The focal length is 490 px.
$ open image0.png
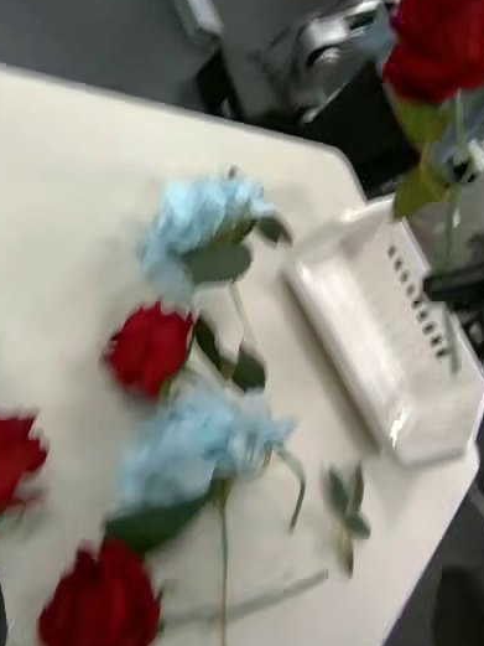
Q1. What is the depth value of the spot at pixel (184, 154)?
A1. It's 25.5 in away.

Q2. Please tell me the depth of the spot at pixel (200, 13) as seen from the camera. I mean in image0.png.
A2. About 93.5 in from the camera.

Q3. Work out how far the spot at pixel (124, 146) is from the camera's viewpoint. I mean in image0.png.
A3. I'd estimate 22.3 in.

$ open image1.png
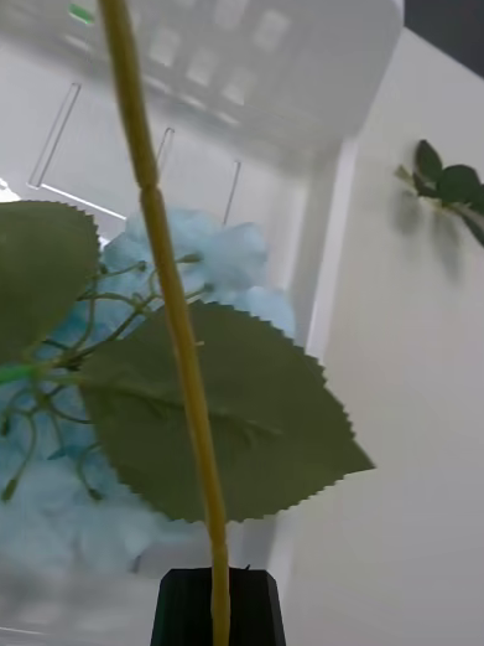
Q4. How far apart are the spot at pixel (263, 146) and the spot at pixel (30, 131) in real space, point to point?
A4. I get 5.8 in.

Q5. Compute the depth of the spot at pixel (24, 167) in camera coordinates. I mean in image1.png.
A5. Looks like 10.3 in.

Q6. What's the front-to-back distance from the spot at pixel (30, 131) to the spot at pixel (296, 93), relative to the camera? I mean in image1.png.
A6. Roughly 1.6 in.

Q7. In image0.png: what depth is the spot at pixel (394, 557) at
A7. 25.5 in.

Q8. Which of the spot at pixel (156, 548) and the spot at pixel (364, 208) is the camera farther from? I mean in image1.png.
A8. The spot at pixel (364, 208).

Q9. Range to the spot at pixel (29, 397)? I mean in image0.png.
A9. Approximately 14.5 in.

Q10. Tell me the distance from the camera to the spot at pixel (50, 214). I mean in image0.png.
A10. It's about 17.8 in away.

